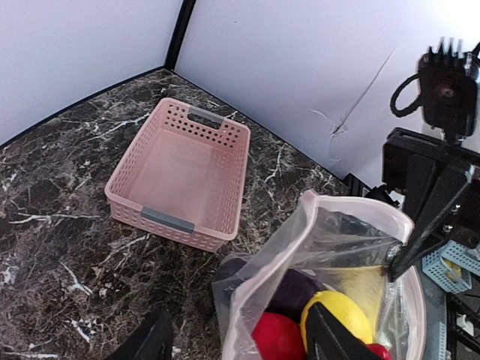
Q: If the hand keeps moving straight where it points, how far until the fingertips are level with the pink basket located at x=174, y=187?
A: 15.1 inches
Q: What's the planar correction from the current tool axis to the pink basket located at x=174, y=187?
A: 4.7 inches to the left and 4.9 inches down
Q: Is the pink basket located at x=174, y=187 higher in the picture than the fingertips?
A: yes
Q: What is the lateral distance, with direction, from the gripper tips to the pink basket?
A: 4.7 inches to the left
